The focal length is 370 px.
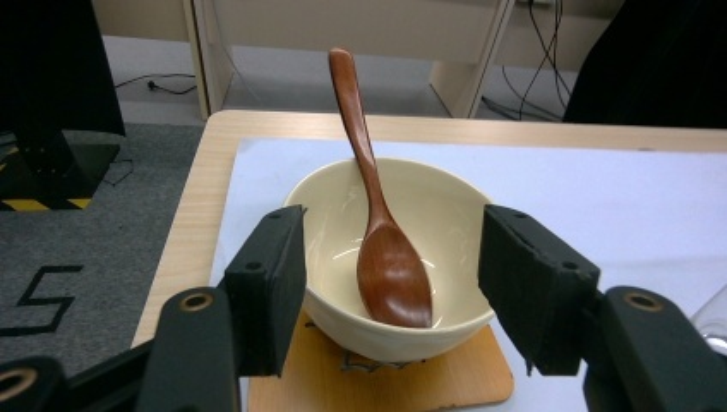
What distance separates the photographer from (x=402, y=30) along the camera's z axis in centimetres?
150.3

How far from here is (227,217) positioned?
274mm

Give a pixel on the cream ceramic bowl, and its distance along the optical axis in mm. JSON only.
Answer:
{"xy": [343, 249], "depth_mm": 235}

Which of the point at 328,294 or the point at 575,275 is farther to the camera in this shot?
the point at 328,294

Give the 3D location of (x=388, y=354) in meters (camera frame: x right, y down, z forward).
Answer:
(0.011, 0.065, 0.163)

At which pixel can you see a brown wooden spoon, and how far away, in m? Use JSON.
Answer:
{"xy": [386, 258], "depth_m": 0.203}

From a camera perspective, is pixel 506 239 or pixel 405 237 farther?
pixel 405 237

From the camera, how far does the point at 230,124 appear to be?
411mm

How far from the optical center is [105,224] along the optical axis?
3.627 feet

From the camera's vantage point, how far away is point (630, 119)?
1.391 meters

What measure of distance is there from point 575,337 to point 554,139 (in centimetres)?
46.3

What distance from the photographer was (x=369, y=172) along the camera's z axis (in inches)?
8.63

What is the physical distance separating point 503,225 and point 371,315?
12.3 cm

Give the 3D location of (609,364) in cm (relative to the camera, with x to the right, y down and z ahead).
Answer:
(4.2, 2.7, 6.3)

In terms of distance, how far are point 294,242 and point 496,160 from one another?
334 millimetres

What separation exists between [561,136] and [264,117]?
0.378 metres

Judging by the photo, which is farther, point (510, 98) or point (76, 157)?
point (510, 98)

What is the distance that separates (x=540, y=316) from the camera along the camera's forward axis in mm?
74

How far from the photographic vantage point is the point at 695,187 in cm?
38.6
